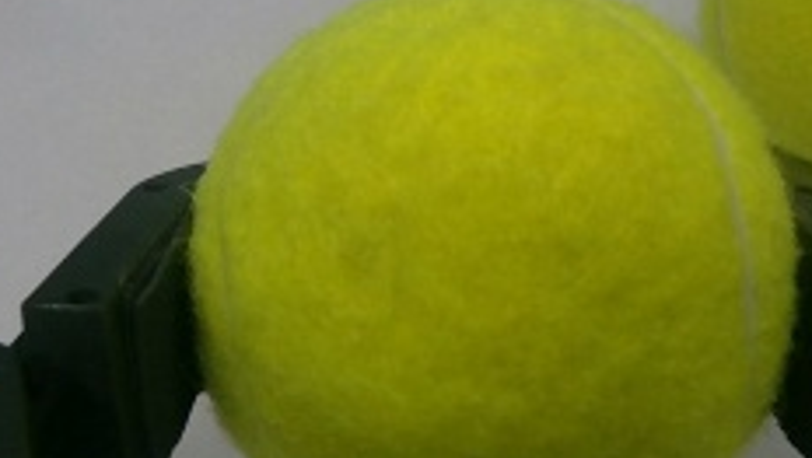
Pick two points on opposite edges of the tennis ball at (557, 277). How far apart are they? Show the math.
True size ≈ 5.8 cm
Edges: (194, 277), (789, 277)
Size in the image = 789 - 194 = 595 px
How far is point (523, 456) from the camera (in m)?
0.065
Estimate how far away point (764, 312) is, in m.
0.070
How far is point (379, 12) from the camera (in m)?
0.074
